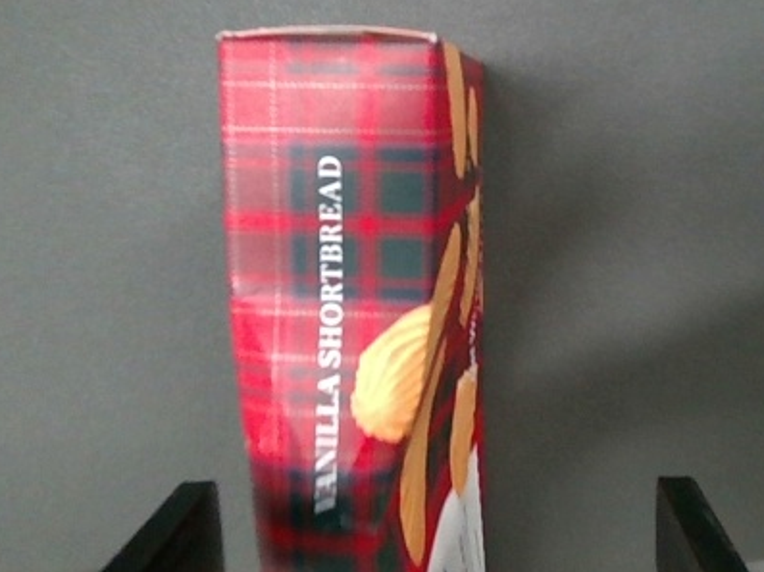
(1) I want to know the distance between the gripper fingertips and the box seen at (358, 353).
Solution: 4.7 centimetres
